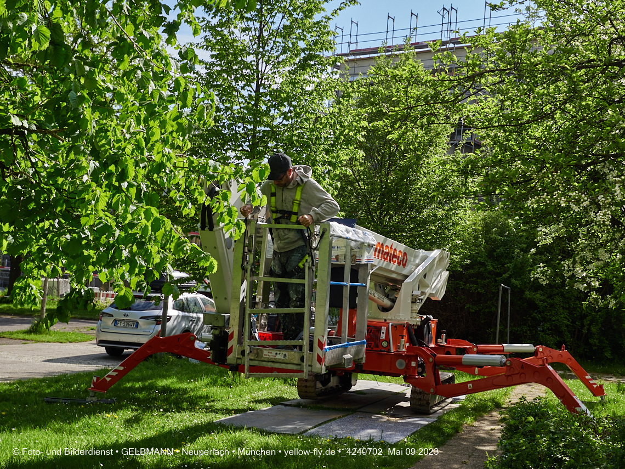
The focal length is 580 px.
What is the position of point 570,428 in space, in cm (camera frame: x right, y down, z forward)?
(266, 200, 593)

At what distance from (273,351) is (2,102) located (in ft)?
11.3

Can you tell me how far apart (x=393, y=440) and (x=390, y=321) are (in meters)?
2.87

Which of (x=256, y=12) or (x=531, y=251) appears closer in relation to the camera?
(x=256, y=12)

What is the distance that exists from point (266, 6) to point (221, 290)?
25.1 ft

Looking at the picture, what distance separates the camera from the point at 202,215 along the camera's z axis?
21.5 ft

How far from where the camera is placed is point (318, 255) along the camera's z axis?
602 centimetres

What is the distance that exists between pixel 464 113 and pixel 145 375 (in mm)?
7863

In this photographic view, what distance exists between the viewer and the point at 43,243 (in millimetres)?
5324

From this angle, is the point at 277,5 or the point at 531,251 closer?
the point at 277,5

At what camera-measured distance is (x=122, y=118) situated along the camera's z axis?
458 centimetres

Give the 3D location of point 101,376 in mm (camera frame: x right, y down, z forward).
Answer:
(-3702, 2494, 10102)

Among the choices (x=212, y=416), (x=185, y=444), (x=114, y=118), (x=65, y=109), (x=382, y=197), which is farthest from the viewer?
(x=382, y=197)

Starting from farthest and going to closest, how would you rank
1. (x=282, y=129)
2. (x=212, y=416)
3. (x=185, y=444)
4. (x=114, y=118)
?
(x=282, y=129) > (x=212, y=416) > (x=185, y=444) > (x=114, y=118)

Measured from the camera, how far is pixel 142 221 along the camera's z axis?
418 cm

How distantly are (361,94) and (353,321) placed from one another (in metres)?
11.5

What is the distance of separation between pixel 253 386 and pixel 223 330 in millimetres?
3901

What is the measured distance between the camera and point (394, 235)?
57.7 feet

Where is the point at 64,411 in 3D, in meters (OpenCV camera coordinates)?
(-3.39, 2.42, 7.89)

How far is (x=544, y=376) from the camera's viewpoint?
7762 mm

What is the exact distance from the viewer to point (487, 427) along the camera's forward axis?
849 cm

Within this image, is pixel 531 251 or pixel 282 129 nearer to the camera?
pixel 282 129

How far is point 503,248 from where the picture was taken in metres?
20.8
